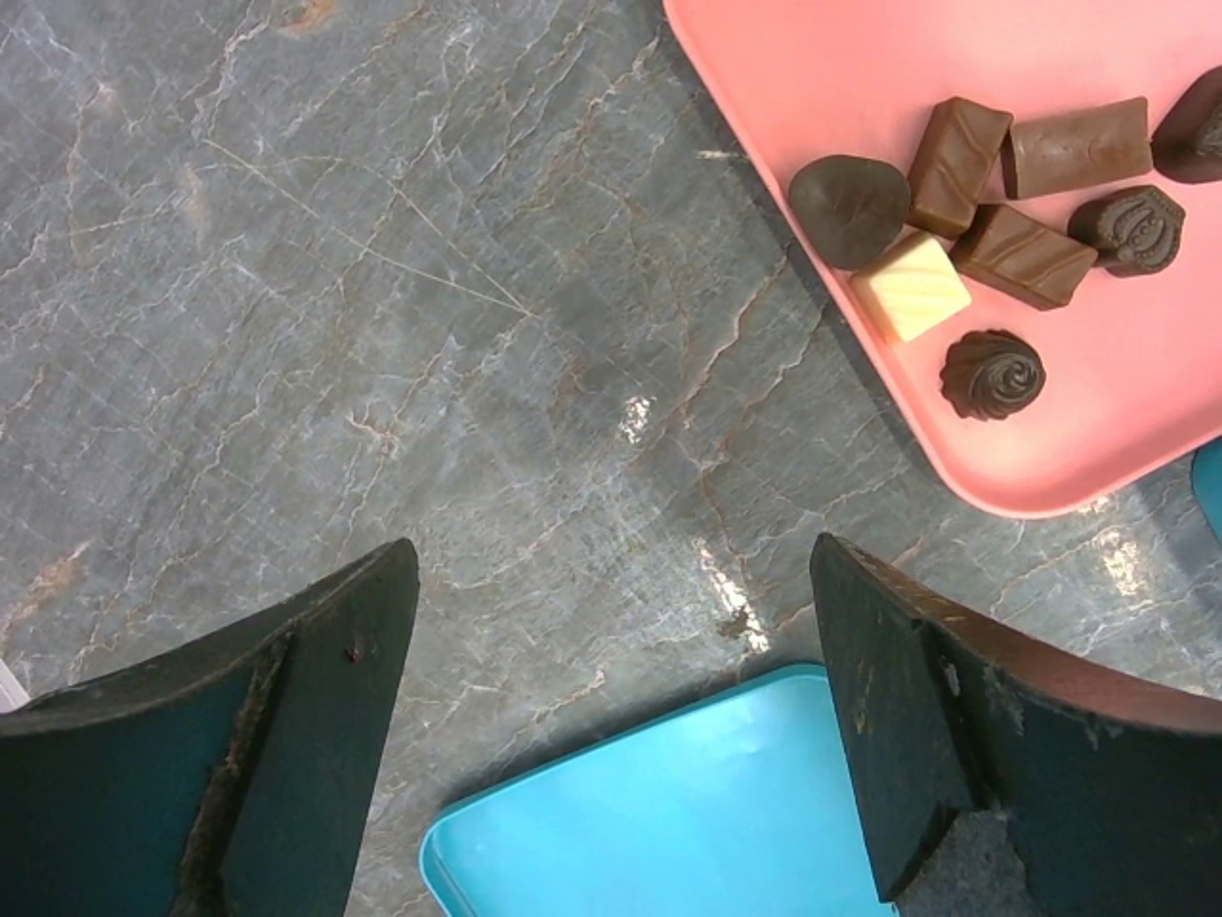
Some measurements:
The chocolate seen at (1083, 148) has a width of 2.0 cm.
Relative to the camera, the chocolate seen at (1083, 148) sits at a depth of 20.7 cm.
